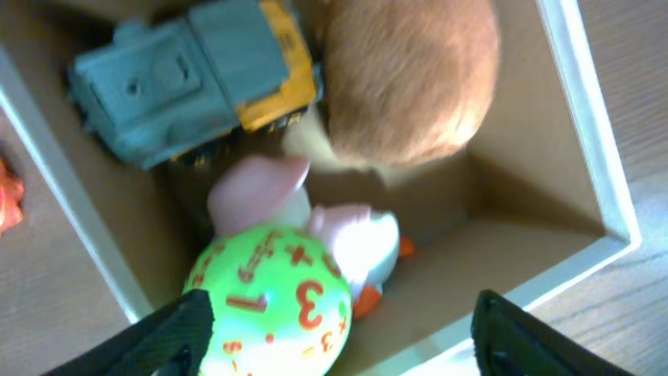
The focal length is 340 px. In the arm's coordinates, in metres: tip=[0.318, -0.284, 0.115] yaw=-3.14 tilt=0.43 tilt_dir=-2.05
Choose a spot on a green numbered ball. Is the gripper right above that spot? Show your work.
Green numbered ball: pixel (267, 273)
Spot straight below the gripper: (317, 276)
Gap right in the image ≈ -0.017 m
Gap up in the image ≈ 0.003 m
Image right, in the arm's axes = (cos(yaw), sin(yaw)) = (cos(-3.14), sin(-3.14)) = (-1.000, -0.002)
Image up, in the arm's axes = (-sin(yaw), cos(yaw)) = (0.002, -1.000)
Move = gap right · image right + gap up · image up = -0.017 · (-1.000, -0.002) + 0.003 · (0.002, -1.000) = (0.017, -0.003) m
New position = tip + move = (0.318, -0.284) + (0.017, -0.003) = (0.335, -0.287) m
Distance to move = √(0.017² + (-0.003)²) = 0.017 m
Lined up (within 0.02 m)? 0.017 < 0.02, so yes
